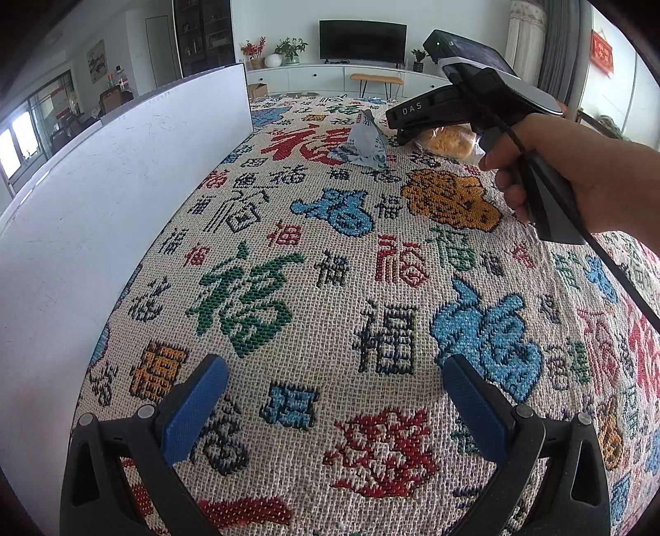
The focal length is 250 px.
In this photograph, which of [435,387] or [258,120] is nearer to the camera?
[435,387]

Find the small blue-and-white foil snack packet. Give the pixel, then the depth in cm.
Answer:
(365,144), 19.9 cm

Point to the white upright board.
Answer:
[103, 198]

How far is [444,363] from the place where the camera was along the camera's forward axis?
11.0 centimetres

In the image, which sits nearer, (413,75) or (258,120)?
(258,120)

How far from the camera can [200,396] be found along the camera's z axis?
7.9 cm

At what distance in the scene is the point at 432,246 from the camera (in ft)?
0.51

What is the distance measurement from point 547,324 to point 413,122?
0.20m

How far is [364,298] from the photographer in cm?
13.2

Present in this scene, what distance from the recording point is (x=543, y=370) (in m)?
0.10

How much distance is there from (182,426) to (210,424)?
0.04m

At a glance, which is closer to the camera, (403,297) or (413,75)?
(403,297)

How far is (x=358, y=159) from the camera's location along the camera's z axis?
0.21 meters

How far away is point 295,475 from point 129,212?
18.3 cm

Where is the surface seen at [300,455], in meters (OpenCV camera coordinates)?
(-0.013, 0.071, 0.087)

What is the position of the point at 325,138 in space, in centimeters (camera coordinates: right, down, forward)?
(-0.9, -16.5, 25.4)

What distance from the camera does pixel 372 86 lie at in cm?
189.6

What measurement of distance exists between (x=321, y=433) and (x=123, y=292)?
15.7 centimetres

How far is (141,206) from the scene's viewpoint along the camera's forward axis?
0.14m
